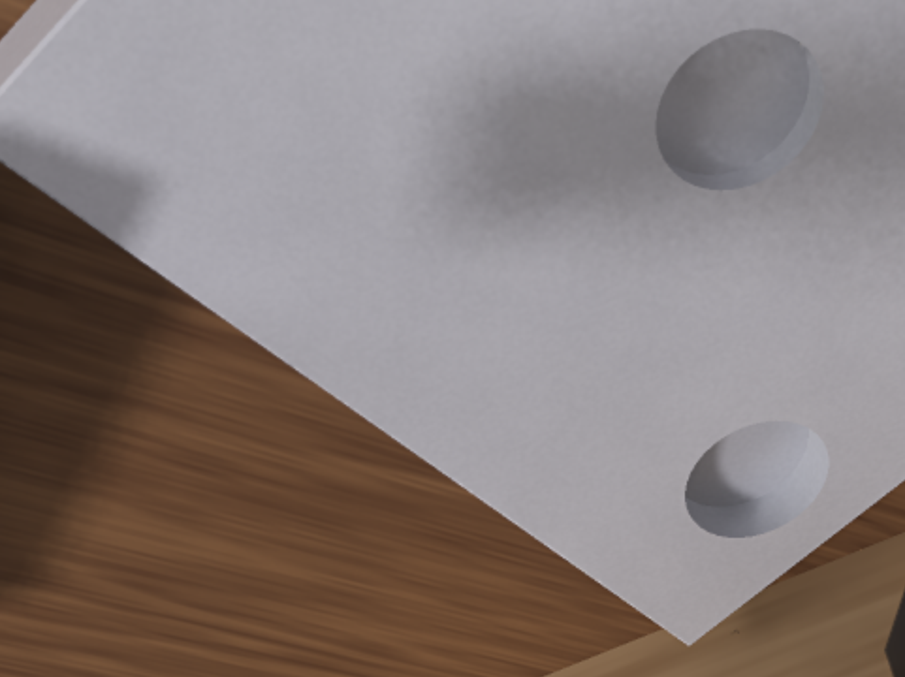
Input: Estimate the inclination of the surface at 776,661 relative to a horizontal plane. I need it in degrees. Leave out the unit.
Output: 90
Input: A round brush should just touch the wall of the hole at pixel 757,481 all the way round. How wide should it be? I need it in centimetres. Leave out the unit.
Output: 2
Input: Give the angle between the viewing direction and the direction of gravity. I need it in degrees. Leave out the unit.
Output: 36
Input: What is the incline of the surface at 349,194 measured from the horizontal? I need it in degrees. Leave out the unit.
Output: 0
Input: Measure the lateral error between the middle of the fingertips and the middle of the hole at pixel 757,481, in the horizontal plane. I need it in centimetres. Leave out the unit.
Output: 8
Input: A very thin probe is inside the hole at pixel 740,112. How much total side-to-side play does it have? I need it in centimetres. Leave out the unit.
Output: 2
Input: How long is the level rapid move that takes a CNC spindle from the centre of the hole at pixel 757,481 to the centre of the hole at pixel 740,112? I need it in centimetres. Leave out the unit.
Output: 6
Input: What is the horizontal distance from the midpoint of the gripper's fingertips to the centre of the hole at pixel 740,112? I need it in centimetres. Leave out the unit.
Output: 5
